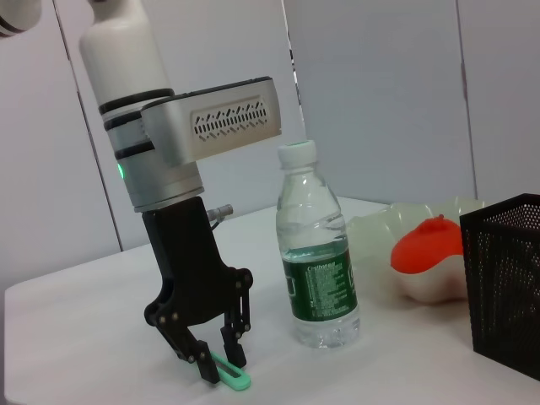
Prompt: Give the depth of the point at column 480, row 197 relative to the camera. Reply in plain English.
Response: Roughly 69.6 cm.

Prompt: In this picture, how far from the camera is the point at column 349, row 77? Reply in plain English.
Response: Estimated at 86.6 cm.

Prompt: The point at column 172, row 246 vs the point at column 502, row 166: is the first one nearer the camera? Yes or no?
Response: yes

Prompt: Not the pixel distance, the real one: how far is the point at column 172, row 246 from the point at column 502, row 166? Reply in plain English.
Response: roughly 46.9 cm

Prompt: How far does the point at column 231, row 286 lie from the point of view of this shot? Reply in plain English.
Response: That's 39.7 cm.

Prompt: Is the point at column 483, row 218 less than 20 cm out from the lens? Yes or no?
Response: no

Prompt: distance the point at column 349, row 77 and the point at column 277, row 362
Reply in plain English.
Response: Just about 56.8 cm.

